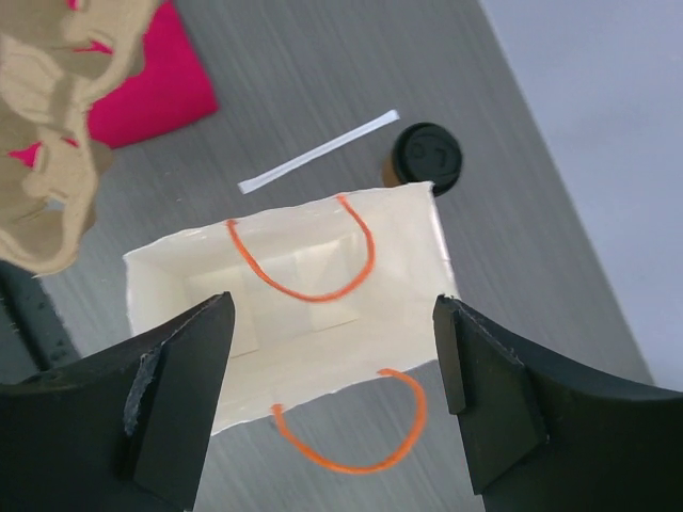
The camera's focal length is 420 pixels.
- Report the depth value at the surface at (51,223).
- Its depth is about 26.5 cm.
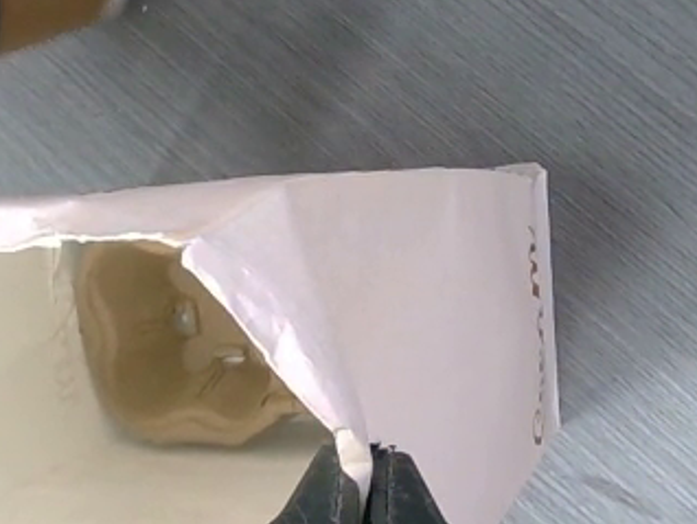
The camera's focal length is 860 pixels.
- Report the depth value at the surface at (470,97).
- Its depth is about 36.7 cm.
